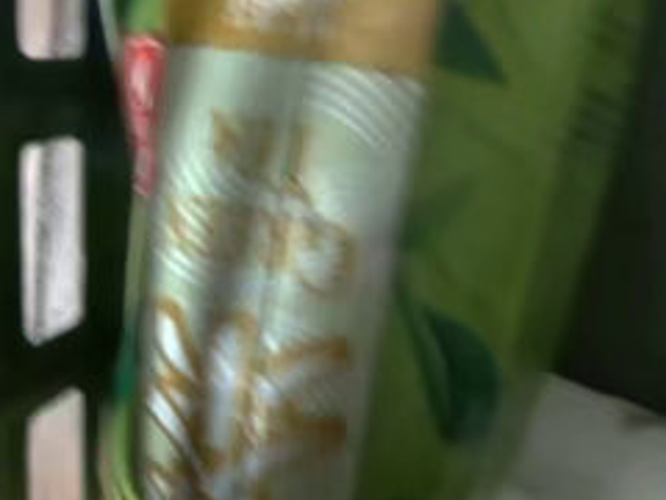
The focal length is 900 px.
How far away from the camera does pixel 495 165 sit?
0.259 ft

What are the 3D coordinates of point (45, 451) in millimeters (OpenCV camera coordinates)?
(-38, 27, 118)

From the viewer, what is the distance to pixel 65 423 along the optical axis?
0.400 feet

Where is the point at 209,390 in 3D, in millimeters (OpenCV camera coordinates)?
(-11, 13, 80)

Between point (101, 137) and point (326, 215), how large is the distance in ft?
0.179

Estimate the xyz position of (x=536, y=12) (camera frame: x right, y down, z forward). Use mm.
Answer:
(17, -20, 78)

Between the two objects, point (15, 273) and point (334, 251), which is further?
point (15, 273)

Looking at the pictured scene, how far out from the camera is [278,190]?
78 millimetres

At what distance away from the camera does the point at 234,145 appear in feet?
0.259

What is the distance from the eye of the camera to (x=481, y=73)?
78 mm

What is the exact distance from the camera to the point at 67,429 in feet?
0.403

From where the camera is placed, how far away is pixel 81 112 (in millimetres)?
115

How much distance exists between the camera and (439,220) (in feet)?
0.256

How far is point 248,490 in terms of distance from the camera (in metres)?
0.078

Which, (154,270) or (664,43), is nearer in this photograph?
(154,270)

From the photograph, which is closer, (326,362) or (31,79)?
(326,362)

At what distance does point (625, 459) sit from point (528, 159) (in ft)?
0.183

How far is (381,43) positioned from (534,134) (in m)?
0.016

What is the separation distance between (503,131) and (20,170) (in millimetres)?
57
